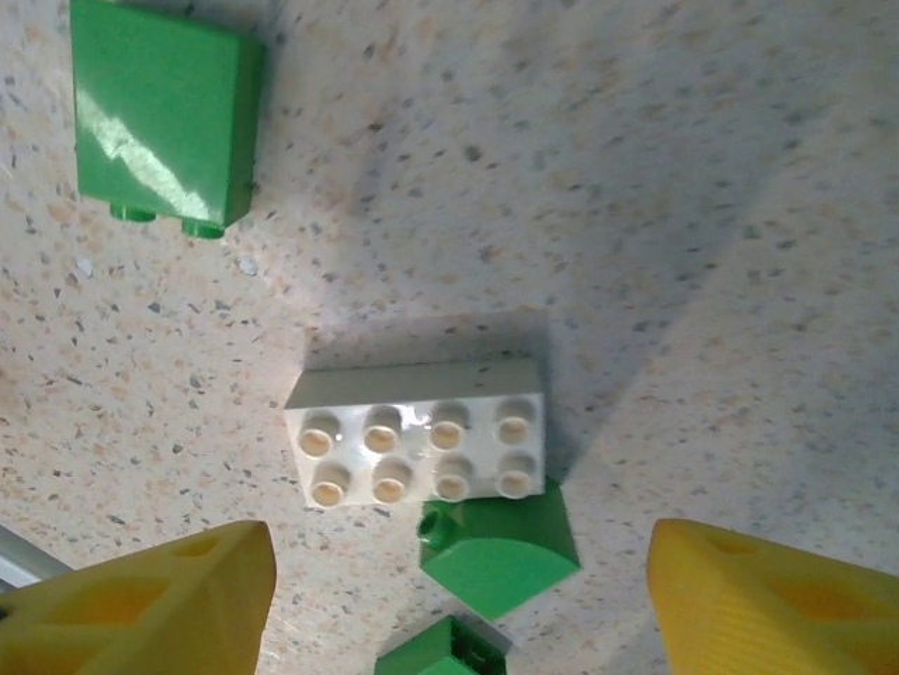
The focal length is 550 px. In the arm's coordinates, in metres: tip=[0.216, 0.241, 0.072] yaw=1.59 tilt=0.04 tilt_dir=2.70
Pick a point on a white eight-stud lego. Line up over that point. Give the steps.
White eight-stud lego: pixel (416, 447)
Where the gripper would land: (455, 408)
Offset right in the picture ≈ -0.010 m
Offset up in the picture ≈ -0.012 m
Picture right, in the arm's axes = (cos(yaw), sin(yaw)) = (cos(1.59), sin(1.59)) = (-0.019, 1.000)
Picture up, in the arm's axes = (-sin(yaw), cos(yaw)) = (-1.000, -0.019)
Move = offset right · picture right + offset up · picture up = -0.010 · (-0.019, 1.000) + (-0.012) · (-1.000, -0.019) = (0.012, -0.010) m
New position = tip + move = (0.216, 0.241) + (0.012, -0.010) = (0.228, 0.231) m
Length of the move = √(0.012² + (-0.010)²) = 0.016 m
Already lined up (within 0.02 m)? 0.016 < 0.02, so yes
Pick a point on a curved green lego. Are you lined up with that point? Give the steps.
Curved green lego: pixel (499, 553)
Where the gripper would land: (455, 408)
Offset right in the picture ≈ 0.010 m
Offset up in the picture ≈ -0.036 m
Picture right, in the arm's axes = (cos(yaw), sin(yaw)) = (cos(1.59), sin(1.59)) = (-0.019, 1.000)
Picture up, in the arm's axes = (-sin(yaw), cos(yaw)) = (-1.000, -0.019)
Move = offset right · picture right + offset up · picture up = 0.010 · (-0.019, 1.000) + (-0.036) · (-1.000, -0.019) = (0.036, 0.011) m
New position = tip + move = (0.216, 0.241) + (0.036, 0.011) = (0.252, 0.252) m
Length of the move = √(0.036² + 0.011²) = 0.038 m
Lined up (within 0.02 m)? 0.038 ≥ 0.02, so no
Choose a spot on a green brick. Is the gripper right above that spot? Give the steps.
Green brick: pixel (166, 113)
Where the gripper would land: (455, 408)
Offset right in the picture ≈ -0.058 m
Offset up in the picture ≈ 0.067 m
Picture right, in the arm's axes = (cos(yaw), sin(yaw)) = (cos(1.59), sin(1.59)) = (-0.019, 1.000)
Picture up, in the arm's axes = (-sin(yaw), cos(yaw)) = (-1.000, -0.019)
Move = offset right · picture right + offset up · picture up = -0.058 · (-0.019, 1.000) + 0.067 · (-1.000, -0.019) = (-0.066, -0.059) m
New position = tip + move = (0.216, 0.241) + (-0.066, -0.059) = (0.150, 0.182) m
Length of the move = √((-0.066)² + (-0.059)²) = 0.089 m
Lined up (within 0.02 m)? 0.089 ≥ 0.02, so no
